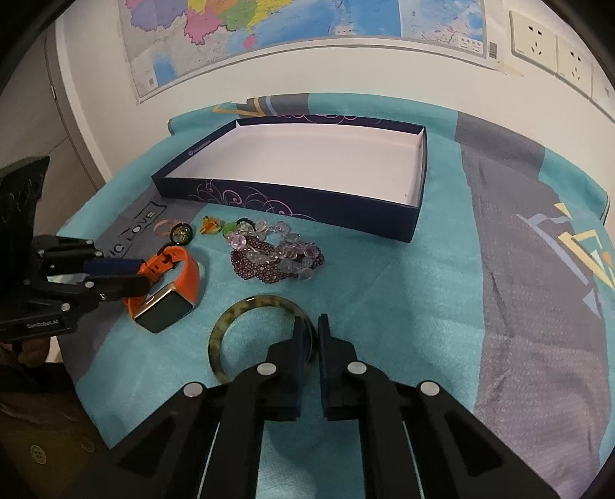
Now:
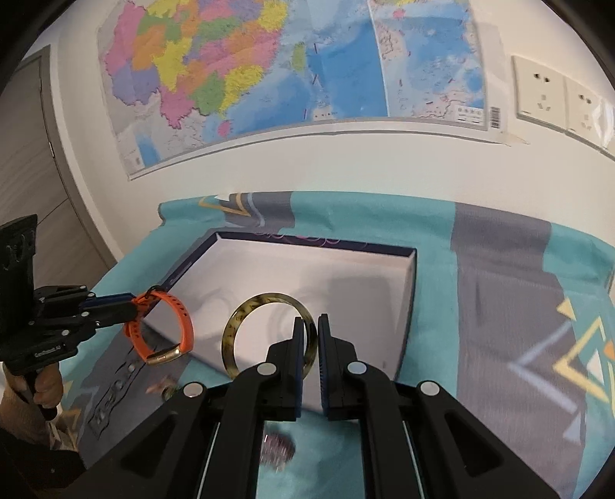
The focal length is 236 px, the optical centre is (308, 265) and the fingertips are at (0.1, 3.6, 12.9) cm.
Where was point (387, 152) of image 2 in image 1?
[399, 64]
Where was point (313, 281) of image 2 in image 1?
[330, 152]
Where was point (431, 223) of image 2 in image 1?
[436, 125]
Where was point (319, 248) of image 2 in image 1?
[337, 125]
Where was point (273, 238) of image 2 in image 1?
[294, 118]
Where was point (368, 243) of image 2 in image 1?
[383, 119]
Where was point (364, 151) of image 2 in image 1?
[379, 61]
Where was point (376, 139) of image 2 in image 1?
[391, 53]
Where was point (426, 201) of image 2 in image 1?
[432, 107]
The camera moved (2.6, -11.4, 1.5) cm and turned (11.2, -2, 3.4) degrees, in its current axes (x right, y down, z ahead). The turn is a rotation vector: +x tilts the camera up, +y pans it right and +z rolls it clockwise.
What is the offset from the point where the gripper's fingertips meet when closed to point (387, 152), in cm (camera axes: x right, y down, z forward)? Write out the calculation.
Match in image 1: (399, 64)
Lens distortion: too large to triangulate
Depth ≈ 28.1 cm
Right of the camera ≈ 10.7 cm
Down from the camera ≈ -15.4 cm
Offset = (right, down, depth) - fingertips = (10.7, -15.4, 28.1) - (0.1, 3.6, 12.9) = (10.6, -19.0, 15.2) cm
Between the fingers? no
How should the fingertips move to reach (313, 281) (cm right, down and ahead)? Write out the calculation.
Match in image 1: (330, 152)
Lens distortion: too large to triangulate
Depth ≈ 27.3 cm
Right of the camera = (x - centre x) × depth / focal length = (313 - 308) × 27.3 / 236 = 0.6 cm
Down from the camera = (y - centre y) × depth / focal length = (281 - 265) × 27.3 / 236 = 1.9 cm
Offset = (right, down, depth) - fingertips = (0.6, 1.9, 27.3) - (0.1, 3.6, 12.9) = (0.5, -1.7, 14.4) cm
Between the fingers? no
